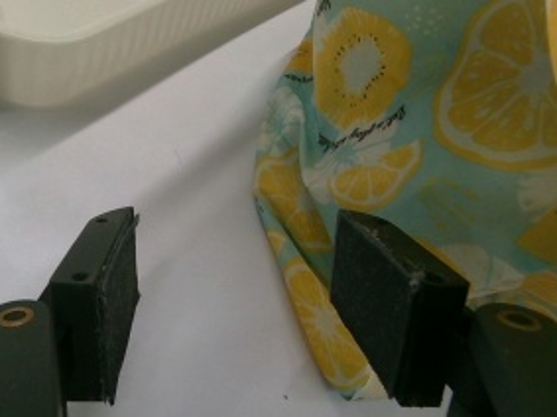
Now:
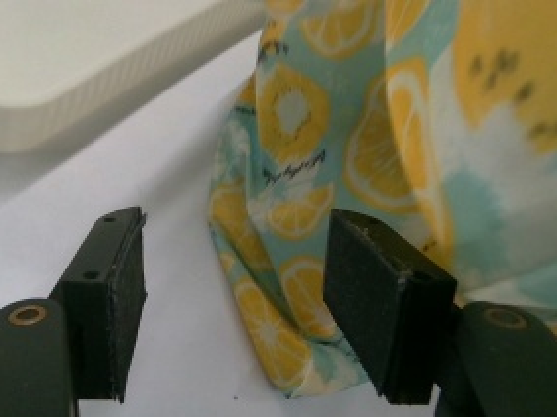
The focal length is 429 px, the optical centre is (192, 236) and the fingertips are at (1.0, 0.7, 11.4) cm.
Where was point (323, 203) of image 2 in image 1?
[407, 164]
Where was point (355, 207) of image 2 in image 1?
[450, 166]
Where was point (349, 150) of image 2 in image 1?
[440, 102]
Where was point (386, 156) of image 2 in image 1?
[496, 104]
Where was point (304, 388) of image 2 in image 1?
[367, 389]
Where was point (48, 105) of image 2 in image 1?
[82, 44]
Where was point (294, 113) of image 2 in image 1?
[363, 67]
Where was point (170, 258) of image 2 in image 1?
[213, 233]
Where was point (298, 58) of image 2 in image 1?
out of view
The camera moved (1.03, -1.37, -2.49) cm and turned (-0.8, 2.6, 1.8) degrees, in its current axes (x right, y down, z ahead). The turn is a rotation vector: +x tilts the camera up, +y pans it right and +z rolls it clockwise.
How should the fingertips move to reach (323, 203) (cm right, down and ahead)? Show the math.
In image 1: (407, 164)
Lens distortion: small
With the camera's turn undone = (407, 164) rotated by (0.8, -2.6, -1.8) degrees = (381, 153)
Shift in x = 381 - 323 = 58 px
Pixels from centre = 381 - 192 = 189 px
Depth = (focal length × move right - pixels from centre × move ahead) / shift = (429 × 1.03 - 189 × (-2.49)) / 58 = (441.87 - (-470.61)) / 58 = 912.48 / 58 = 15.7 cm
Right of the camera = (x - centre x) × depth / focal length = (323 - 192) × 15.7 / 429 = 4.8 cm
Down from the camera = (y - centre y) × depth / focal length = (203 - 236) × 15.7 / 429 = -1.2 cm
From the fingertips = (right, down, depth) - fingertips = (4.8, -1.2, 15.7) - (1.0, 0.7, 11.4) = (3.8, -1.9, 4.3) cm
Is that point where the fingertips would close? no
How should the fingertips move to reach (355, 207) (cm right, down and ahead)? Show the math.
In image 1: (450, 166)
Lens distortion: small
With the camera's turn undone = (450, 166) rotated by (0.8, -2.6, -1.8) degrees = (422, 154)
Shift in x = 422 - 355 = 67 px
Pixels from centre = 422 - 192 = 230 px
Depth = (focal length × move right - pixels from centre × move ahead) / shift = (429 × 1.03 - 230 × (-2.49)) / 67 = (441.87 - (-572.7)) / 67 = 1014.57 / 67 = 15.1 cm
Right of the camera = (x - centre x) × depth / focal length = (355 - 192) × 15.1 / 429 = 5.7 cm
Down from the camera = (y - centre y) × depth / focal length = (207 - 236) × 15.1 / 429 = -1.0 cm
From the fingertips = (right, down, depth) - fingertips = (5.7, -1.0, 15.1) - (1.0, 0.7, 11.4) = (4.7, -1.7, 3.7) cm
Is that point where the fingertips would close? no
